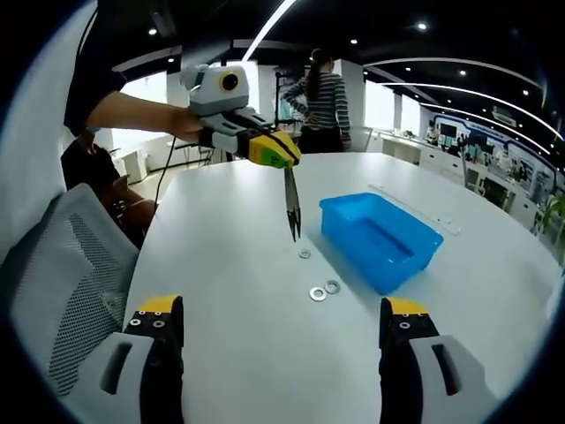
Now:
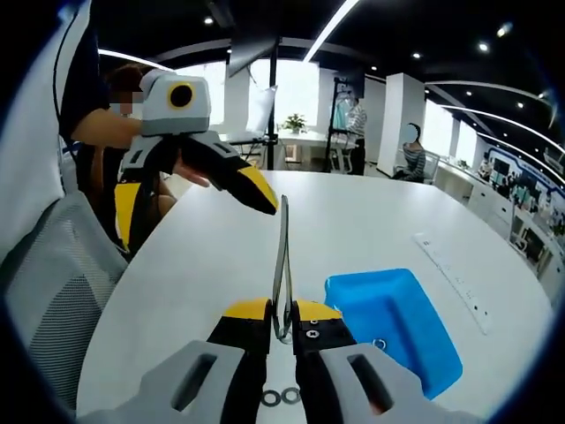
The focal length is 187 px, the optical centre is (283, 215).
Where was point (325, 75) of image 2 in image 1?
[264, 71]
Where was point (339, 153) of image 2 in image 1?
hidden
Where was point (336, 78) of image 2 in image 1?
[277, 72]
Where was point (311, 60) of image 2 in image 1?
[249, 59]
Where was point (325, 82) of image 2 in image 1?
[265, 78]
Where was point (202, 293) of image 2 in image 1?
[225, 244]
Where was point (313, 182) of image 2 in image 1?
hidden
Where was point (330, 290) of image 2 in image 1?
[326, 206]
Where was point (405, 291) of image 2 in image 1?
[377, 207]
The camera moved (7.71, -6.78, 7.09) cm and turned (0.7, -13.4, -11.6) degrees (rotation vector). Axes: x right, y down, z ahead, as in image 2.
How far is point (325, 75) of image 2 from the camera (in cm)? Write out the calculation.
In image 1: (264, 71)
Lens distortion: too large to triangulate
Estimated depth: about 331.9 cm
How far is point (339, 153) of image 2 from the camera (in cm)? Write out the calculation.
In image 1: hidden, so can't triangulate
Estimated depth: about 213.0 cm
